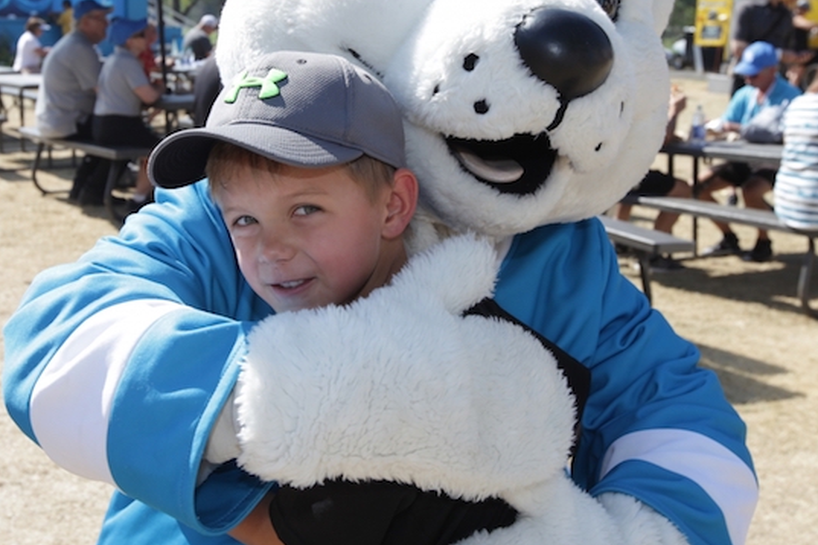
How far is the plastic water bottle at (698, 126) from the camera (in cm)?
705.5
